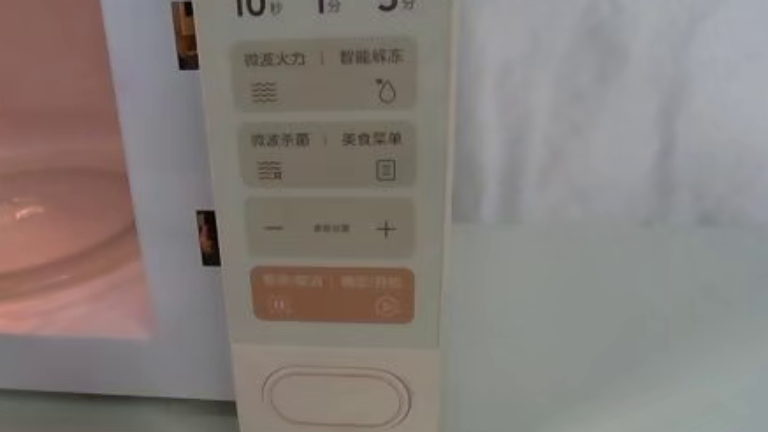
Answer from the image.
Question: What's the span of the orange key along its longest direction in millimetres? Return JSON.
Answer: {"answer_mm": 58}

